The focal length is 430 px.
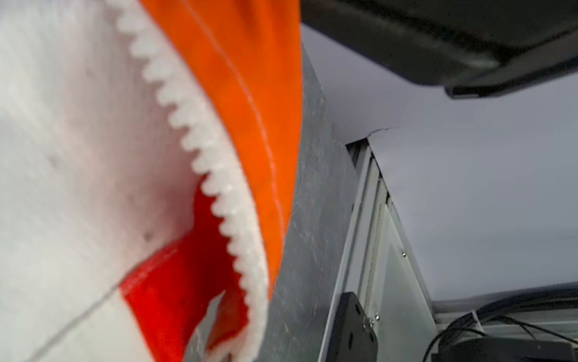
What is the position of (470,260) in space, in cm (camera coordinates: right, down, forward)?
(23.1, 10.1, 61.6)

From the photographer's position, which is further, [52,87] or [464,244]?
[464,244]

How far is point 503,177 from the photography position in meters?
0.54

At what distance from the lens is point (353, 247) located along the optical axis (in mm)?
439

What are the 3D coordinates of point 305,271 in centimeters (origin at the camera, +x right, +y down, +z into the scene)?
(1.0, 6.6, 33.7)

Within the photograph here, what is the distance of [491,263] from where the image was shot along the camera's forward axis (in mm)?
610

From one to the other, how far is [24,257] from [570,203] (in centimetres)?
59.9

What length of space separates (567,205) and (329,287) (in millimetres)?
327

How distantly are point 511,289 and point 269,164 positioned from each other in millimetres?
640

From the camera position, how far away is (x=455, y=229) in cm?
59.4

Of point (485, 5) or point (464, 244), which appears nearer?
point (485, 5)

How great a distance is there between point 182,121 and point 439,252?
1.980ft

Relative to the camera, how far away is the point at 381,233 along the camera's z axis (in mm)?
517

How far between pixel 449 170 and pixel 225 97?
0.52 meters

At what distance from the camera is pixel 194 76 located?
0.209 ft

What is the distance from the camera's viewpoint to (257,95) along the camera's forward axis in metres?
0.07

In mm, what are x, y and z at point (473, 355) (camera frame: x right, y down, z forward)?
(110, 101, 282)

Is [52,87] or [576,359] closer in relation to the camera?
[52,87]

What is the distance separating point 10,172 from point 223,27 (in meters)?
0.04

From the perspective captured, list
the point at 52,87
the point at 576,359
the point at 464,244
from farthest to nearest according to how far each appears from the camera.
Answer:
the point at 464,244 → the point at 576,359 → the point at 52,87

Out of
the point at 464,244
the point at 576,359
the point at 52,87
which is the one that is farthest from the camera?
the point at 464,244

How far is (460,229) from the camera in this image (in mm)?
594

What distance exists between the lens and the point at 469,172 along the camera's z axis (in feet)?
1.79
